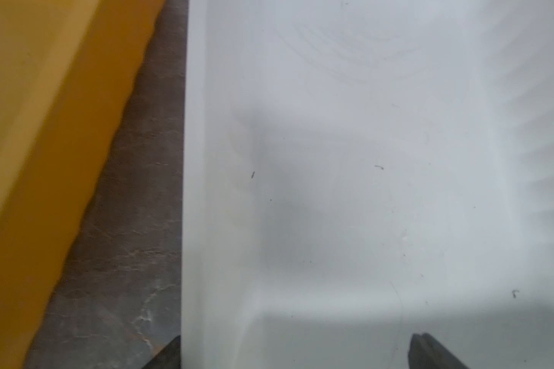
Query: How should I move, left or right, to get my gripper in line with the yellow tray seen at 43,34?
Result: My answer: left.
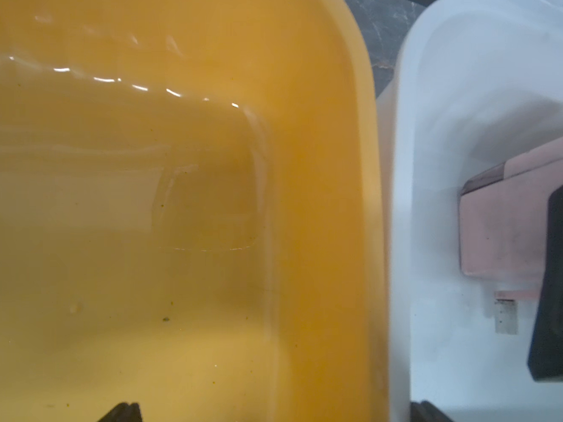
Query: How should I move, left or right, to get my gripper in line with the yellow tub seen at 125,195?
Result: My answer: left.
